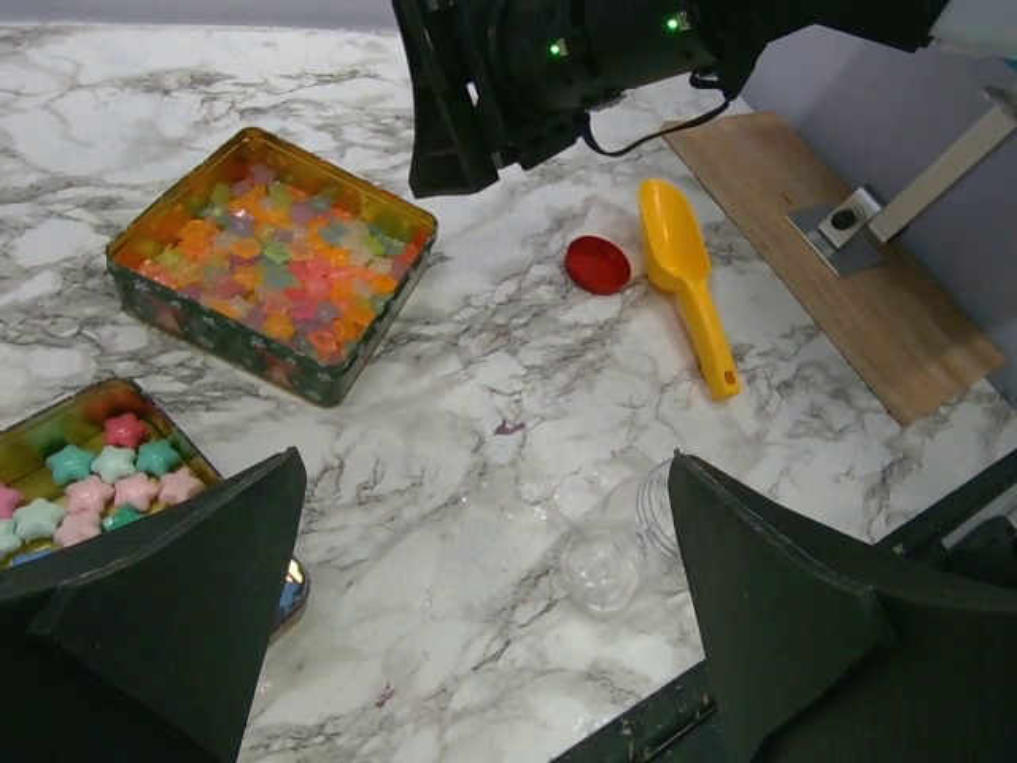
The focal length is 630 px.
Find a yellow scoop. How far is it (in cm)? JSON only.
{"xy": [676, 253], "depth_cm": 58.3}
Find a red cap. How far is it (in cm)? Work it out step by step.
Position in the image: (598, 269)
Endpoints: (568, 246), (623, 283)
Apparent size = √((623 - 568)² + (283 - 246)²) = 66 px
Physical size ≈ 6.3 cm
Depth = focal length · physical size / apparent size = 630 · 6.3 / 66 = 60.1 cm
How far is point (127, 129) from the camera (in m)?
0.513
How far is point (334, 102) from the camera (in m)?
0.609
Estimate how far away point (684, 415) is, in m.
0.540
